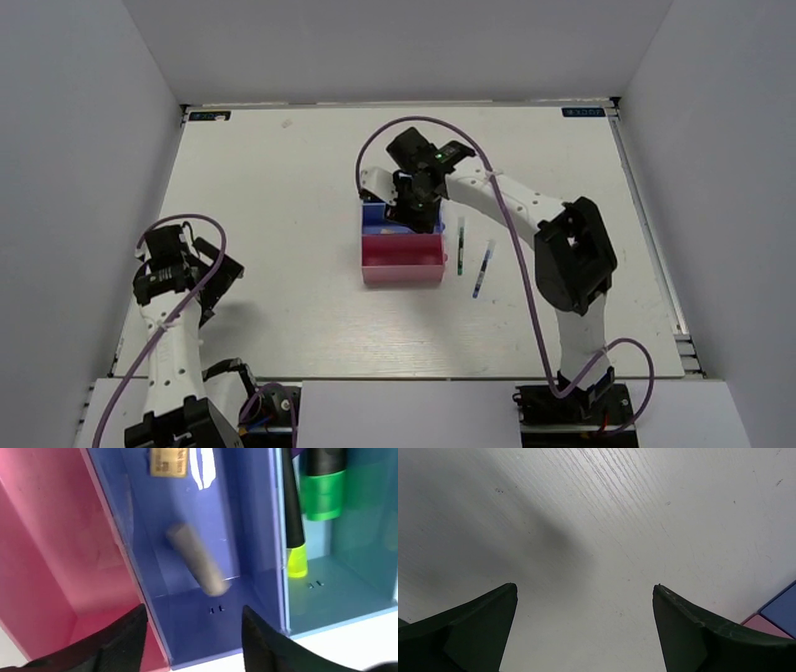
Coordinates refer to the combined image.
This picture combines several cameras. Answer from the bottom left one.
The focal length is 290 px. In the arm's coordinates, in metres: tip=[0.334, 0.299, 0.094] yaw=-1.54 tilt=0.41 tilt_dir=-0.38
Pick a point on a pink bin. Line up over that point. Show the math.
Pink bin: at (35, 521)
Going straight down, the gripper lands at: (180, 555)
Error right in the image ≈ -0.093 m
Error up in the image ≈ 0.027 m
Image right, in the arm's axes = (cos(yaw), sin(yaw)) = (cos(-1.54), sin(-1.54)) = (0.031, -1.000)
Image up, in the arm's axes = (-sin(yaw), cos(yaw)) = (1.000, 0.031)
Move = error right × image right + error up × image up = -0.093 × (0.031, -1.000) + 0.027 × (1.000, 0.031) = (0.024, 0.094) m
Target = tip + move = (0.334, 0.299) + (0.024, 0.094) = (0.358, 0.393) m
Length of the move = √(0.024² + 0.094²) = 0.097 m
Lined up before moving (within 0.02 m)? 0.097 ≥ 0.02, so no
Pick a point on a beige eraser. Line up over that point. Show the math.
Beige eraser: at (169, 454)
Going straight down, the gripper lands at: (180, 555)
Error right in the image ≈ -0.005 m
Error up in the image ≈ 0.068 m
Image right, in the arm's axes = (cos(yaw), sin(yaw)) = (cos(-1.54), sin(-1.54)) = (0.031, -1.000)
Image up, in the arm's axes = (-sin(yaw), cos(yaw)) = (1.000, 0.031)
Move = error right × image right + error up × image up = -0.005 × (0.031, -1.000) + 0.068 × (1.000, 0.031) = (0.068, 0.007) m
Target = tip + move = (0.334, 0.299) + (0.068, 0.007) = (0.402, 0.306) m
Length of the move = √(0.068² + 0.007²) = 0.068 m
Lined up before moving (within 0.02 m)? 0.068 ≥ 0.02, so no
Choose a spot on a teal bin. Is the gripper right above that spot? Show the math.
Teal bin: at (368, 544)
Going straight down, the gripper lands at: (180, 555)
Error right in the image ≈ 0.123 m
Error up in the image ≈ 0.014 m
Image right, in the arm's axes = (cos(yaw), sin(yaw)) = (cos(-1.54), sin(-1.54)) = (0.031, -1.000)
Image up, in the arm's axes = (-sin(yaw), cos(yaw)) = (1.000, 0.031)
Move = error right × image right + error up × image up = 0.123 × (0.031, -1.000) + 0.014 × (1.000, 0.031) = (0.018, -0.123) m
Target = tip + move = (0.334, 0.299) + (0.018, -0.123) = (0.352, 0.176) m
Length of the move = √(0.018² + (-0.123)²) = 0.124 m
Lined up (within 0.02 m)? 0.124 ≥ 0.02, so no
